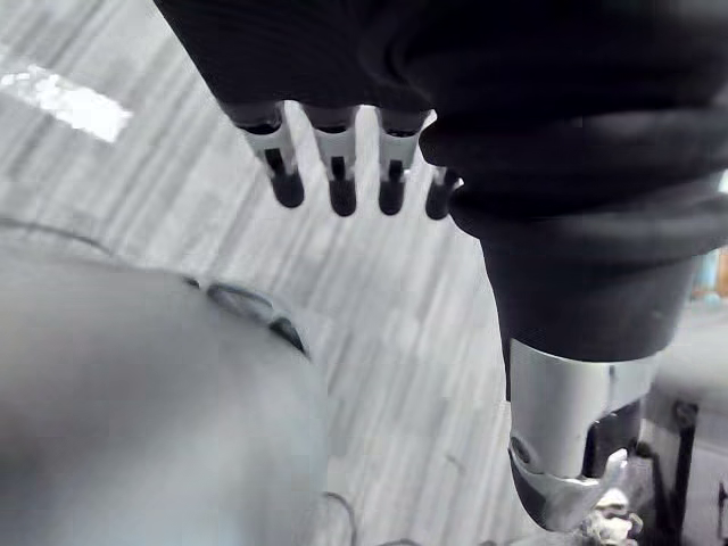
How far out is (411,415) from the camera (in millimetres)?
824

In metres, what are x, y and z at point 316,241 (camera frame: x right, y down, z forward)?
(-0.116, -0.089, 0.706)

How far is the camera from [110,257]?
20.91 inches

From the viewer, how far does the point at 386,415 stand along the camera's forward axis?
2.585 feet

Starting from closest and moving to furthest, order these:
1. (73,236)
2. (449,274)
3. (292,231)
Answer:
1. (73,236)
2. (292,231)
3. (449,274)

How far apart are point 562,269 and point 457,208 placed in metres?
0.024

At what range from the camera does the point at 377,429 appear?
77.4 cm

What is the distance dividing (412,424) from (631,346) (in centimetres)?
82.6

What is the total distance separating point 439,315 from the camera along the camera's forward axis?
2.877 ft

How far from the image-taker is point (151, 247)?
0.557m

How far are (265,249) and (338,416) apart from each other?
14.76 inches

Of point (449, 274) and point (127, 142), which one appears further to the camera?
point (449, 274)

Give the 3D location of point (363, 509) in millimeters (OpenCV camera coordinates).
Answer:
(-22, 485, 750)

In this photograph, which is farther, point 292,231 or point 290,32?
point 292,231

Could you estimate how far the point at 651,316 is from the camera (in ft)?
0.205

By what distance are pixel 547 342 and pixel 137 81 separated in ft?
2.367

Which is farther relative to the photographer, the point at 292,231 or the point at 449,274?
the point at 449,274

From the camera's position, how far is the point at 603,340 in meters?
0.068

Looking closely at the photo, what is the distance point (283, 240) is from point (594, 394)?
64.4 cm

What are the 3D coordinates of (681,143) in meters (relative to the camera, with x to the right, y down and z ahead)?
(0.039, -0.018, 0.044)

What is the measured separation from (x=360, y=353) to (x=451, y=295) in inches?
11.73

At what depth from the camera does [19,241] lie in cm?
47.6

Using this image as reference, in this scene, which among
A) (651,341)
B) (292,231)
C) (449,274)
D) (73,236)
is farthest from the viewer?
(449,274)
